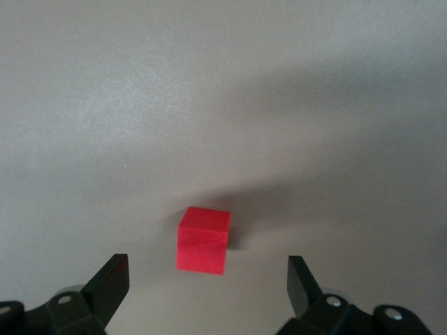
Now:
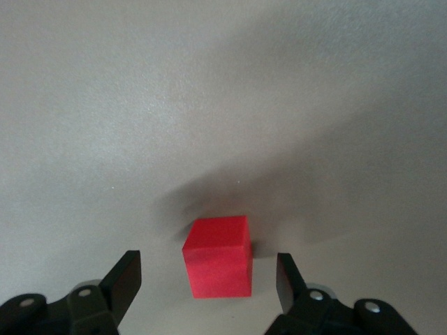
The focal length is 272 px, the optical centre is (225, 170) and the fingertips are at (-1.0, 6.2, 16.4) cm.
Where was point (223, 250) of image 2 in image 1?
[209, 233]
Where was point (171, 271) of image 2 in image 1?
[155, 247]
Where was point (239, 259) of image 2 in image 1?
[221, 243]
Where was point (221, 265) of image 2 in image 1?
[206, 245]
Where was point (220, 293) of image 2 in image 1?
[200, 268]
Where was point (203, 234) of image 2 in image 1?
[194, 219]
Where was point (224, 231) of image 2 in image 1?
[212, 219]
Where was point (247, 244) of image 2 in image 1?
[228, 232]
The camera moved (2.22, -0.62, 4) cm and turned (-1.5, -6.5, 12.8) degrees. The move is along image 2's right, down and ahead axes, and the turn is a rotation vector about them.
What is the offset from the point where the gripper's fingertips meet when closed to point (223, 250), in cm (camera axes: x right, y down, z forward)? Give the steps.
Match in image 1: (209, 233)
Lens distortion: small
With the camera's turn undone = (209, 233) rotated by (1.5, 6.5, -12.8) degrees = (253, 224)
Parallax in x = 253 - 223 = 30 px
Pixels from centre = 253 - 225 = 28 px
Depth = (focal length · move right - pixels from centre · move ahead) / parallax = (272 · 2.22 - 28 · 4) / 30 = (603.84 - 112) / 30 = 491.84 / 30 = 16.4 cm
Right of the camera = (x - centre x) · depth / focal length = (223 - 225) · 16.4 / 272 = -0.1 cm
Down from the camera = (y - centre y) · depth / focal length = (250 - 170) · 16.4 / 272 = 4.8 cm
Offset = (right, down, depth) - fingertips = (-0.1, 4.8, 16.4) - (-1.0, 6.2, 16.4) = (0.9, -1.4, 0.0) cm
Between the fingers? maybe
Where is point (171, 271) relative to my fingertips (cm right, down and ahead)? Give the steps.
Match in image 1: (155, 247)
Lens distortion: small
With the camera's turn undone = (155, 247) rotated by (1.5, 6.5, -12.8) degrees = (205, 248)
Parallax in x = 205 - 171 = 34 px
Pixels from centre = 205 - 225 = -20 px
Depth = (focal length · move right - pixels from centre · move ahead) / parallax = (272 · 2.22 - (-20) · 4) / 34 = (603.84 - (-80)) / 34 = 683.84 / 34 = 20.1 cm
Right of the camera = (x - centre x) · depth / focal length = (171 - 225) · 20.1 / 272 = -4.0 cm
Down from the camera = (y - centre y) · depth / focal length = (271 - 170) · 20.1 / 272 = 7.5 cm
Offset = (right, down, depth) - fingertips = (-4.0, 7.5, 20.1) - (-1.0, 6.2, 16.4) = (-3.0, 1.3, 3.7) cm
Between the fingers? no
